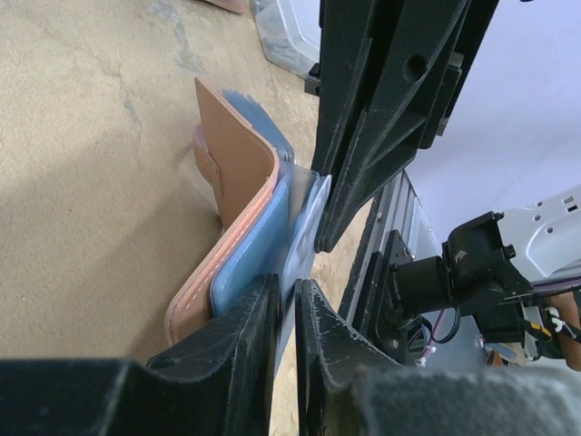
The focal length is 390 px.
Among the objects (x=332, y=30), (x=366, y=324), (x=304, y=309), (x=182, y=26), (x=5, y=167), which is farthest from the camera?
(x=366, y=324)

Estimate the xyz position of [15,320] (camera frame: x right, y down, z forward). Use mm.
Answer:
(-105, 39, 153)

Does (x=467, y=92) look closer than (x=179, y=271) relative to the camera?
No

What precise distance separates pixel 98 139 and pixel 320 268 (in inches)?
8.67

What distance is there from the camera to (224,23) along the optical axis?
0.35 meters

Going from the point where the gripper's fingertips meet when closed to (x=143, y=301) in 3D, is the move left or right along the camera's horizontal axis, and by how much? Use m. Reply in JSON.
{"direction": "left", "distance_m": 0.073}

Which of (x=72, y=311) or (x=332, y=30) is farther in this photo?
(x=72, y=311)

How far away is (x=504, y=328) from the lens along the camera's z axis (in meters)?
0.82

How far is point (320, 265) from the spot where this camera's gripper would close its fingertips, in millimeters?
217

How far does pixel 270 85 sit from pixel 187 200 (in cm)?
19.2

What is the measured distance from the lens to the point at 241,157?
0.18 m

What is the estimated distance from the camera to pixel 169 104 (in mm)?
259

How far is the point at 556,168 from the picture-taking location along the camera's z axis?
0.61 metres

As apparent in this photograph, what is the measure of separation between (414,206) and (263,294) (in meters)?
0.61

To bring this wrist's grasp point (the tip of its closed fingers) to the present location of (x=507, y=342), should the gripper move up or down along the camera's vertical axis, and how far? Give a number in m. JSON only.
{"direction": "down", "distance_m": 0.246}

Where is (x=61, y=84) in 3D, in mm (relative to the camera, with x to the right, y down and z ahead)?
(-115, -66, 199)

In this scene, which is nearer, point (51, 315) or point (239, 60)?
point (51, 315)

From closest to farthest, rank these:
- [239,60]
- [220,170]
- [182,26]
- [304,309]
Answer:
[304,309] < [220,170] < [182,26] < [239,60]

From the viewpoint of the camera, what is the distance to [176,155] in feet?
0.82

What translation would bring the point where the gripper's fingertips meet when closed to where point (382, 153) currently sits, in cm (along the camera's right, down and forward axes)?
(4.2, -5.4, 2.1)

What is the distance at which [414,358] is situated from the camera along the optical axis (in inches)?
18.21

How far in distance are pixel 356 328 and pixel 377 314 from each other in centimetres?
3.3

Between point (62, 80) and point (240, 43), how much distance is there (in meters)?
0.20

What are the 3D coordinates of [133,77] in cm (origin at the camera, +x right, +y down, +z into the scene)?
(-9.5, -8.5, 24.1)

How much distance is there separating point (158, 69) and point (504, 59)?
520mm

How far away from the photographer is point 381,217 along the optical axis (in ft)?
1.80

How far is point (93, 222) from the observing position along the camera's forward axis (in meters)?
0.19
